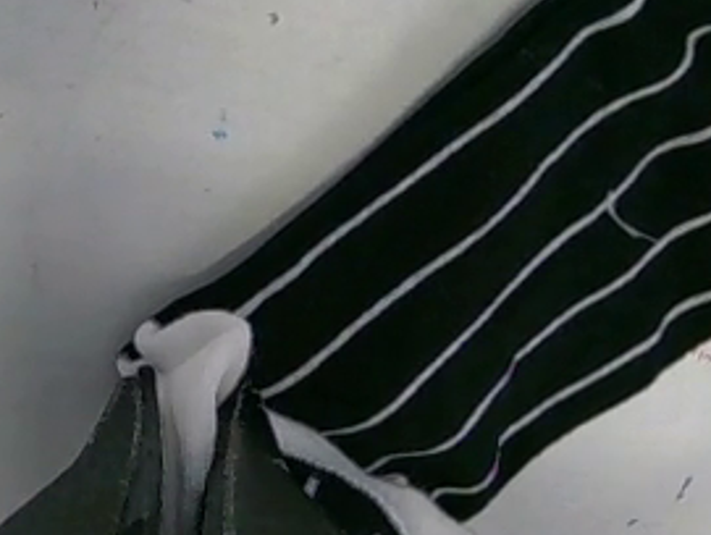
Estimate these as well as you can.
the spot at (x=675, y=510) farther than the spot at (x=625, y=135) by (metres): 0.076
spatial distance the socks at (x=565, y=266) to the spot at (x=678, y=512) (metres): 0.102
camera range to the socks at (x=565, y=266) (metres): 0.182
the spot at (x=557, y=119) camera range (metres): 0.168
the spot at (x=352, y=323) depth value (metres): 0.163
range the spot at (x=352, y=323) to the spot at (x=625, y=135) (metres): 0.056
camera depth of the spot at (x=436, y=308) (metres): 0.170
